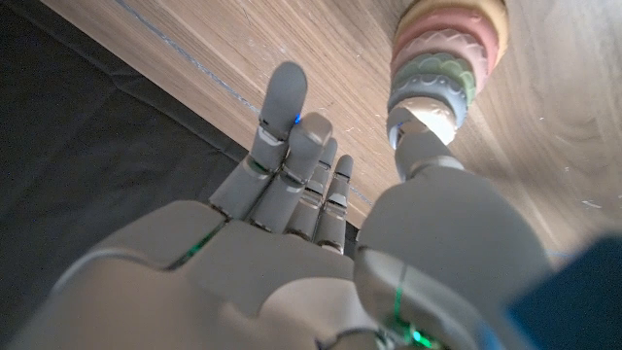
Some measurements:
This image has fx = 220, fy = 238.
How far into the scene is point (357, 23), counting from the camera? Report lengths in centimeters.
22.8
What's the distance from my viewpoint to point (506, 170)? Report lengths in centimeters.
30.5
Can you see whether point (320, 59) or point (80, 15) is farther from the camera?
point (80, 15)
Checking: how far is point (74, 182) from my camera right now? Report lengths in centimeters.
48.9
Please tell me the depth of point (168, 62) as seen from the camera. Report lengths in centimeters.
46.3
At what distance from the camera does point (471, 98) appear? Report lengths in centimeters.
16.9
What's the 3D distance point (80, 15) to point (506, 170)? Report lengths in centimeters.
84.0
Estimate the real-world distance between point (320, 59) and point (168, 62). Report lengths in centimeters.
37.5
